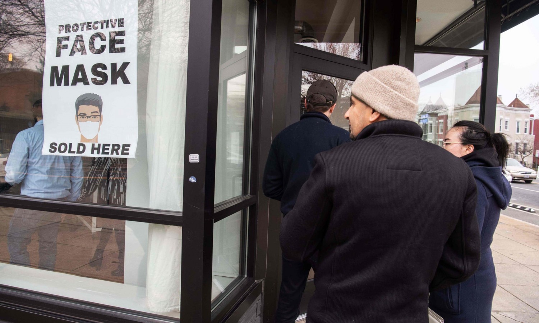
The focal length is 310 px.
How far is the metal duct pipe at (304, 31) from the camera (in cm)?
335.7
